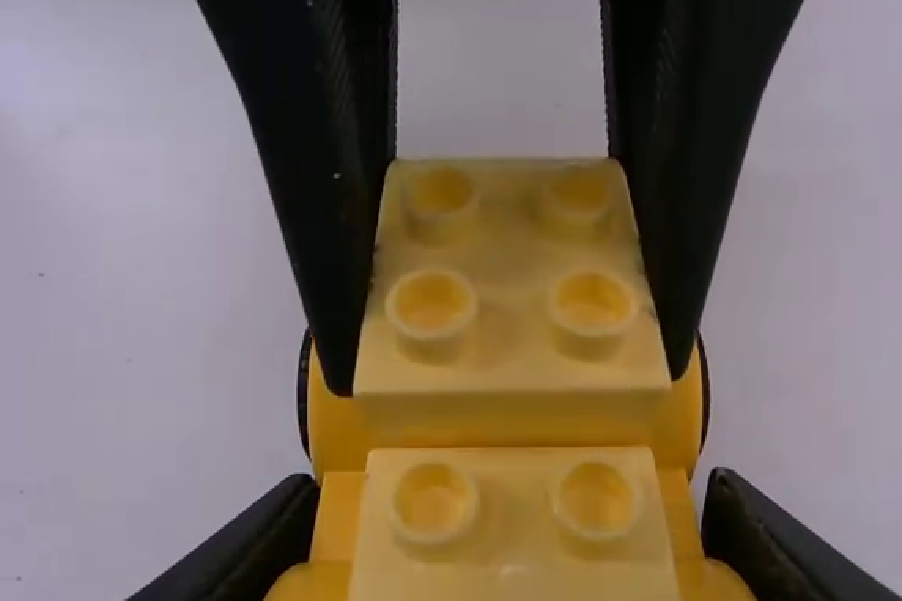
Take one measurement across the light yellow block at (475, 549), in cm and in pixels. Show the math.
True size ≈ 3.1 cm
Opposite edges: (357, 551), (670, 548)
Size in the image = √((670 - 357)² + (551 - 548)²) = 313 px
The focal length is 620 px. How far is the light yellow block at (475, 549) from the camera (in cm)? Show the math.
Distance from the camera = focal length × true size / size in the image = 620 × 3.1 / 313 = 6.1 cm
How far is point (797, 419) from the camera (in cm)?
11.9
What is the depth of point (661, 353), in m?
0.067
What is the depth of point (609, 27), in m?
0.092
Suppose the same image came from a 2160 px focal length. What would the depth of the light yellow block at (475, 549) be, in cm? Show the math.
Distance from the camera = focal length × true size / size in the image = 2160 × 3.1 / 313 = 21.4 cm
